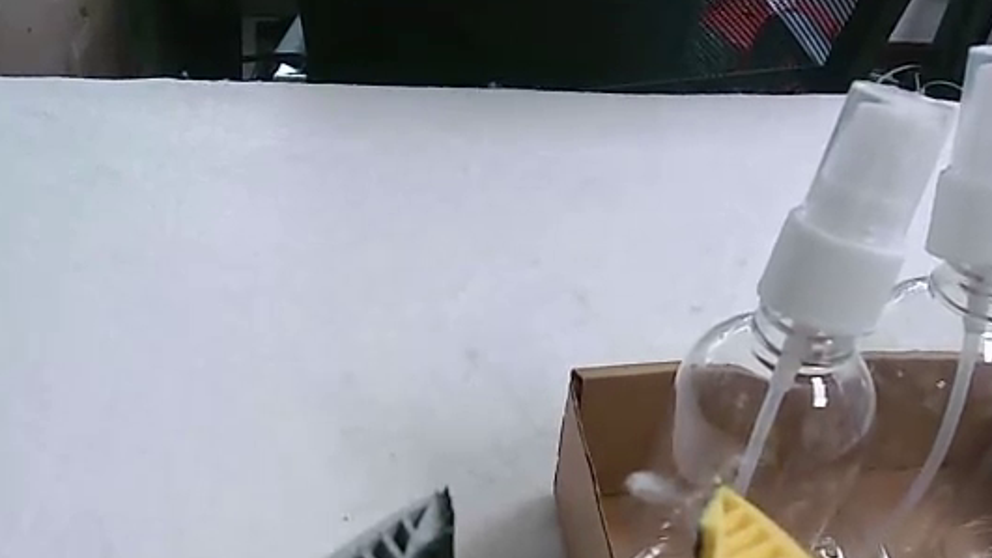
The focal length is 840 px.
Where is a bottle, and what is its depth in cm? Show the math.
Location: (772, 415)
Opposite edges: (703, 336), (872, 409)
Span in pixels = √((872 − 703)² + (409 − 336)²) = 184 px
Physical span ≈ 3.7 cm
Distance = focal length × physical span ÷ span in pixels = 840 × 3.7 ÷ 184 = 16.9 cm
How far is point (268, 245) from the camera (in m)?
0.35
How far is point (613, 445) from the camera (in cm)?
24.9
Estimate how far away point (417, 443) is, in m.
0.28
